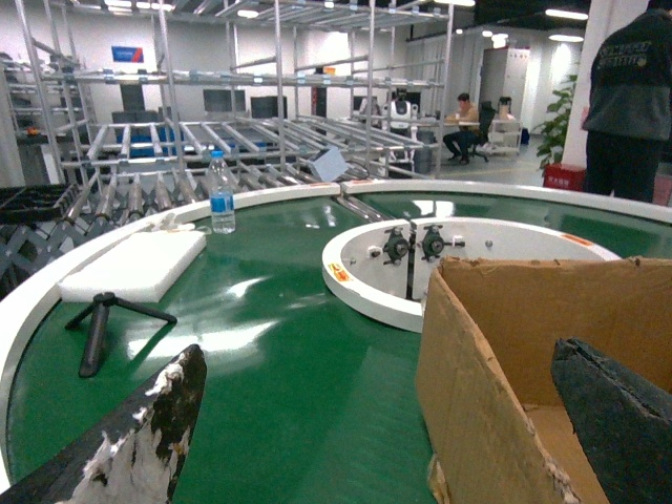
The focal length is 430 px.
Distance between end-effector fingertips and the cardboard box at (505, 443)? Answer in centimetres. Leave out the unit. 19.7
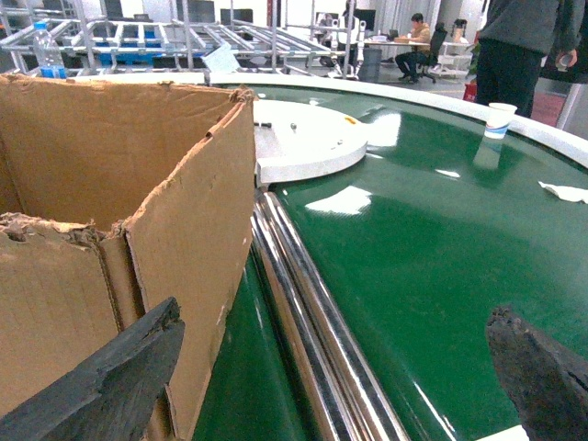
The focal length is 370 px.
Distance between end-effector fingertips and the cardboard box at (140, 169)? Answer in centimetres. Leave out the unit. 41.5
